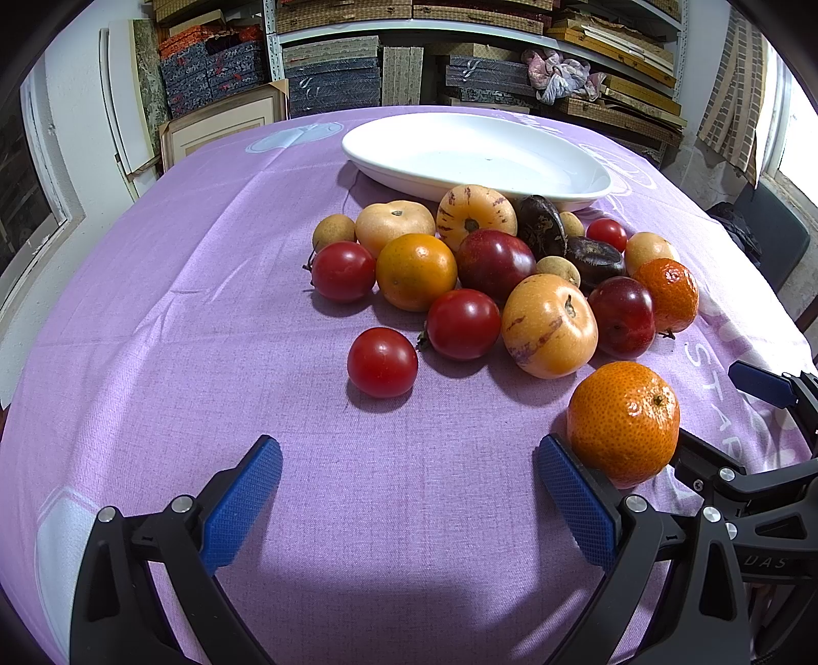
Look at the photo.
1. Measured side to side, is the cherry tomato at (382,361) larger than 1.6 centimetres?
yes
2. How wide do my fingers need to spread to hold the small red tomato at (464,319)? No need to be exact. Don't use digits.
three centimetres
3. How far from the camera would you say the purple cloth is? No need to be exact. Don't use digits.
ten centimetres
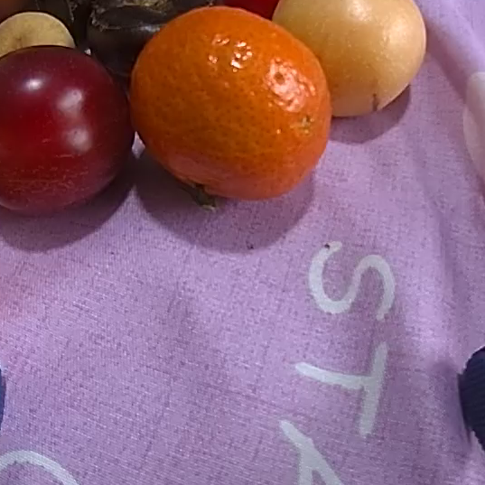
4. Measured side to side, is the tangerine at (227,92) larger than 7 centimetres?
no
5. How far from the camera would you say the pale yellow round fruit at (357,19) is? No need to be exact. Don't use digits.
fourteen centimetres
